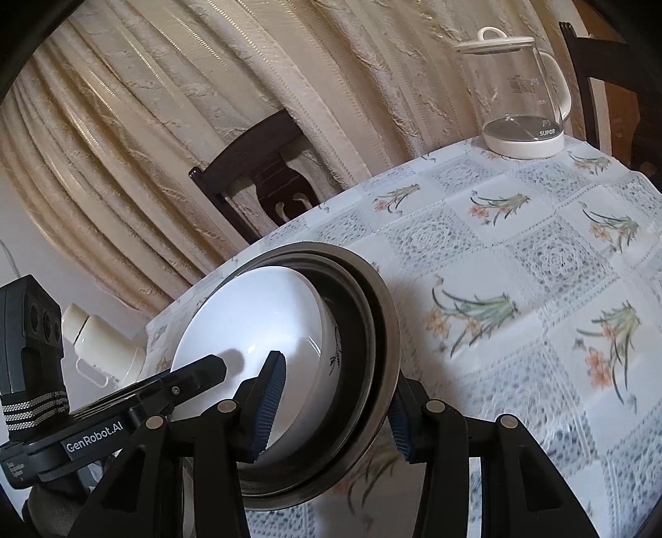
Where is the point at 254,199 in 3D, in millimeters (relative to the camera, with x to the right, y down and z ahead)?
(-234, -217, 748)

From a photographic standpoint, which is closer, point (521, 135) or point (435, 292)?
point (435, 292)

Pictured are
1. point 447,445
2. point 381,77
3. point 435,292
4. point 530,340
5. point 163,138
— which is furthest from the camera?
point 163,138

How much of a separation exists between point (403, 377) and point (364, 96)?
0.596 meters

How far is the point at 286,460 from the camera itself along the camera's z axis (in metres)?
0.083

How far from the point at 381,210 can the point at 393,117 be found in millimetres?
360

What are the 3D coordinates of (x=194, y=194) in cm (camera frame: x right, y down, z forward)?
(-42.3, -24.1, 69.4)

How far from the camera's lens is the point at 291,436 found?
83mm

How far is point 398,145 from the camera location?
0.591 metres

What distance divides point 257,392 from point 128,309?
124.8 cm

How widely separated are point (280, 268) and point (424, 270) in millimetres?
154

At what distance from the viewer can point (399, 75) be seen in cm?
50.4

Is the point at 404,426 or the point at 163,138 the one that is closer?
the point at 404,426

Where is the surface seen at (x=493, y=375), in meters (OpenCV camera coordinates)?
(0.111, 0.070, 0.137)

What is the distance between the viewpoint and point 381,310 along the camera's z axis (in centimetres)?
11.3

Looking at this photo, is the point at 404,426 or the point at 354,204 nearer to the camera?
the point at 404,426

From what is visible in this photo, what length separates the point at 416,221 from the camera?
11.65 inches

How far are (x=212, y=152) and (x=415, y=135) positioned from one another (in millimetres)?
561

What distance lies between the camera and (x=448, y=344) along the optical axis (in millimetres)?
174

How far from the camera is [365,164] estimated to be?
56.4cm

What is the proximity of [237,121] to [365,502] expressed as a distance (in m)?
0.775

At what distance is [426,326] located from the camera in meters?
0.196

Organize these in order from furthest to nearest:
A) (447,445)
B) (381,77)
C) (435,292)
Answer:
(381,77), (435,292), (447,445)
